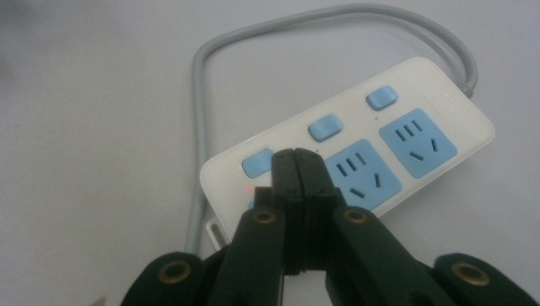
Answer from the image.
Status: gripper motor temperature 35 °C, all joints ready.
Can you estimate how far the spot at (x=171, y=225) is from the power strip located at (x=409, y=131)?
Roughly 14.9 cm
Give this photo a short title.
Gripper over a power strip
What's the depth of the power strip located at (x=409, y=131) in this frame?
Roughly 15.9 cm
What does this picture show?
A dark gripper is in front of a white power strip with blue sockets and switches, with its grey cable curving behind it on a pale surface.
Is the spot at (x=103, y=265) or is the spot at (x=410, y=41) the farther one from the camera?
The spot at (x=410, y=41)
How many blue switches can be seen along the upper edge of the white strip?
Three blue switches can be seen there.
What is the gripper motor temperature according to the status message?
The gripper motor temperature is 35 °C.
